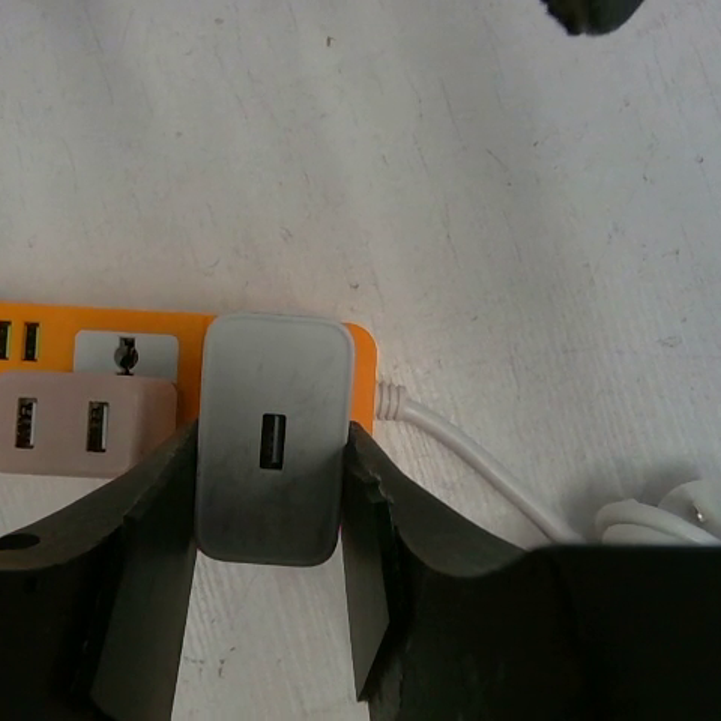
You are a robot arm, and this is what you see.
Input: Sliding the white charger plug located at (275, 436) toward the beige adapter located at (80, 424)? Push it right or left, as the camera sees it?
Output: left
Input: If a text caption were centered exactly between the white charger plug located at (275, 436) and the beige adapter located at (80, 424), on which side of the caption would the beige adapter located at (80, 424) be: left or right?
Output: left
